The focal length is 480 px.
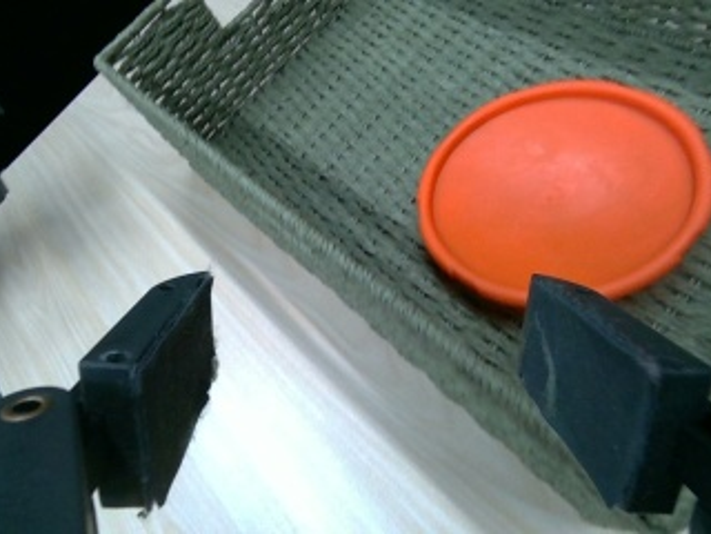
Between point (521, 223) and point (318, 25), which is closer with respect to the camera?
point (521, 223)

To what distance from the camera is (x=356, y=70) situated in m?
0.392

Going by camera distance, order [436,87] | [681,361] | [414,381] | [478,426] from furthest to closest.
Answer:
1. [436,87]
2. [414,381]
3. [478,426]
4. [681,361]

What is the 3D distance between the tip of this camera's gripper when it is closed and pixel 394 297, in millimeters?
62

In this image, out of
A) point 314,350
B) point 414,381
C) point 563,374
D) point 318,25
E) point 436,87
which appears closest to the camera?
point 563,374

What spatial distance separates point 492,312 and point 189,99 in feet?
0.911

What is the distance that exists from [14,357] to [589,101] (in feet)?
1.586

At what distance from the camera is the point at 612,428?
7.7 centimetres

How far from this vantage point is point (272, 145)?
1.271 feet

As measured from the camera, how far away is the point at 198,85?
372 mm

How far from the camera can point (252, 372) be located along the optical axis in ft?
1.041

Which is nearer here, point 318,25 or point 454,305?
point 454,305

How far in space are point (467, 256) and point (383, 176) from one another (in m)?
0.096

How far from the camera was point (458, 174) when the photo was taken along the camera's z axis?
30.6cm

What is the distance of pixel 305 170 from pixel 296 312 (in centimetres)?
11.3

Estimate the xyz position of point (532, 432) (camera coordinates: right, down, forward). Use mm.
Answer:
(57, 54, 162)

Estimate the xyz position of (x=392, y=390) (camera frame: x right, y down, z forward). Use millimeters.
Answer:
(21, 71, 282)

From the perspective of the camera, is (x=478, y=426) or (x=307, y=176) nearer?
(x=478, y=426)

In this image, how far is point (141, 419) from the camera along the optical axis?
0.066m

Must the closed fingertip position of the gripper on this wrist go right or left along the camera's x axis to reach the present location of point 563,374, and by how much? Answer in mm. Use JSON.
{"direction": "right", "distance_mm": 37}

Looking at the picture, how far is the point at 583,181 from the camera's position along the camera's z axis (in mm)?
281

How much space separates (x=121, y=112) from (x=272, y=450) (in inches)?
15.60

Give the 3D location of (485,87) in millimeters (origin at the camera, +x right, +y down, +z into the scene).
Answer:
(90, -126, 346)

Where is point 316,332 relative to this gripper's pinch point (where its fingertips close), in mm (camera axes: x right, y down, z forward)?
(-26, 36, 201)

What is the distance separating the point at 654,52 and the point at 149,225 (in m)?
0.391

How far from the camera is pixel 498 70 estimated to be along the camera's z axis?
1.140 ft

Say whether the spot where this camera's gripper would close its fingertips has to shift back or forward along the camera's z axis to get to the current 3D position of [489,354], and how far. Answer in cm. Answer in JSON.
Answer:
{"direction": "forward", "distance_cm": 15.7}
